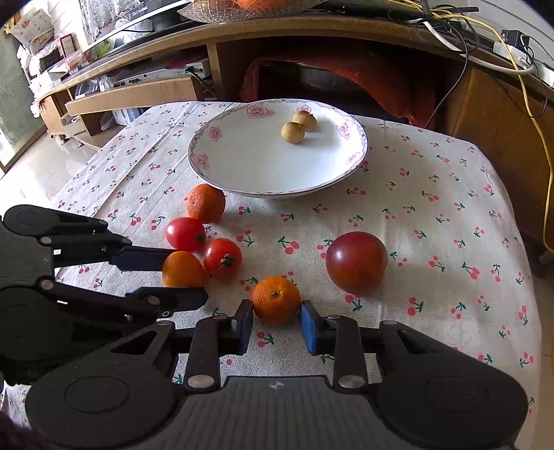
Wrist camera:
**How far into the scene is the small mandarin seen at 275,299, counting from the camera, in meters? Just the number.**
0.137

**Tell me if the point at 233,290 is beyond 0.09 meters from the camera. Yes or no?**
yes

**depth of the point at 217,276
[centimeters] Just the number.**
18.4

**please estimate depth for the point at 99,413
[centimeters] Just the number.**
3.6

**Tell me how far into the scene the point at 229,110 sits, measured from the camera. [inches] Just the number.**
11.2

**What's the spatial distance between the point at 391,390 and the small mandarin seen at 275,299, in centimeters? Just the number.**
9.2

